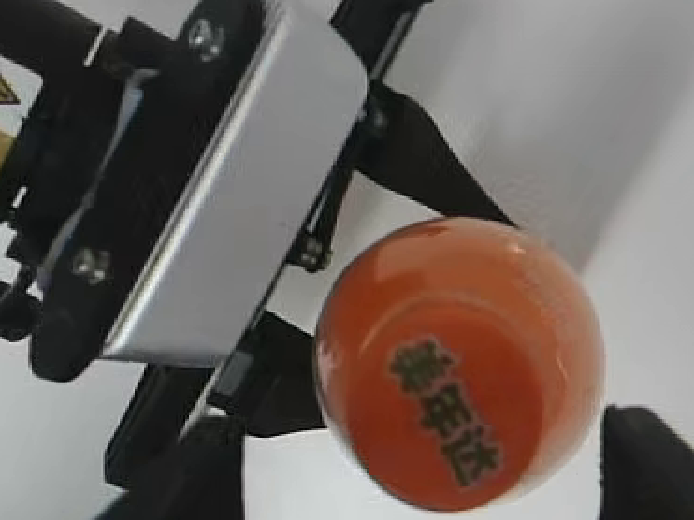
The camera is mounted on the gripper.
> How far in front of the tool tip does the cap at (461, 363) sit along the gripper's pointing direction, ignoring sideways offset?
The cap at (461, 363): 0.9 cm.
